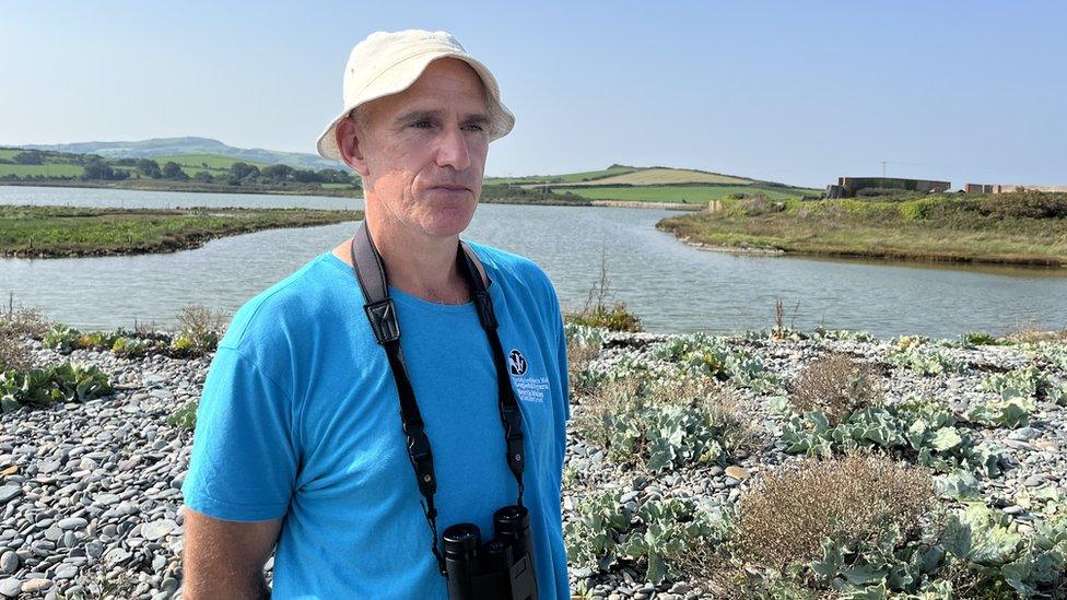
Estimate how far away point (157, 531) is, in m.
4.910
